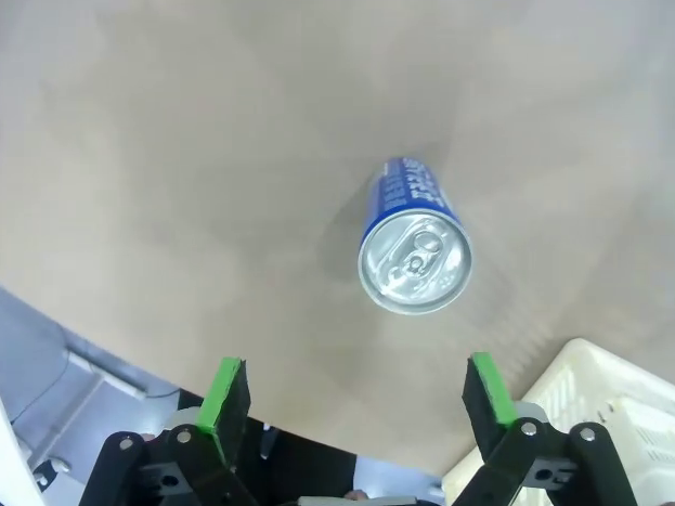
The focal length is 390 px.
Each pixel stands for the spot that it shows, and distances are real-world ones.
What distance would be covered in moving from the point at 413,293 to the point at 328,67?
176 mm

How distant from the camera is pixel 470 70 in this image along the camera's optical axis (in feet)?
0.82

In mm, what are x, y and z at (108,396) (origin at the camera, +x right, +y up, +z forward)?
(-1146, -713, 1649)

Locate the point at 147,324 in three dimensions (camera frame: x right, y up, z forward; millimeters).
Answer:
(-196, -73, 371)

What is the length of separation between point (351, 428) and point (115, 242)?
0.31 meters

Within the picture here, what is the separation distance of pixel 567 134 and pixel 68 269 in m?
0.49

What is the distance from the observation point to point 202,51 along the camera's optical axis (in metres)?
0.26

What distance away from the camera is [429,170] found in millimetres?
275

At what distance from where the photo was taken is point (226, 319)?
356 mm

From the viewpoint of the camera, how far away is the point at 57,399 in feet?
5.02

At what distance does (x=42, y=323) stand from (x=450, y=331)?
2.01 m

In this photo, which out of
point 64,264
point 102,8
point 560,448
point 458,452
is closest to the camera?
point 560,448

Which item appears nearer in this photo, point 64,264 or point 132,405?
point 64,264

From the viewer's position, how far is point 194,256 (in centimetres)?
33.3

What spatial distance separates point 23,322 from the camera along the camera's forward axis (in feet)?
5.15

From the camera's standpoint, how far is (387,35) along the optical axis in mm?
247

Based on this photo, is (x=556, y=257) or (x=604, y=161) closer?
(x=604, y=161)

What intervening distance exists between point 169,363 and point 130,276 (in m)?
0.11

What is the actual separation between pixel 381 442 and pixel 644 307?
1.035 feet

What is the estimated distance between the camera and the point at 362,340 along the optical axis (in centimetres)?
34.8

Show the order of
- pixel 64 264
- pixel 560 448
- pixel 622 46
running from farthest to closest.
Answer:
pixel 64 264 > pixel 622 46 > pixel 560 448

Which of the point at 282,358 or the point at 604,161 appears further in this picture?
the point at 282,358

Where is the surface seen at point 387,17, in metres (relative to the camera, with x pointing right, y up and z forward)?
(0.035, 0.166, 0.242)
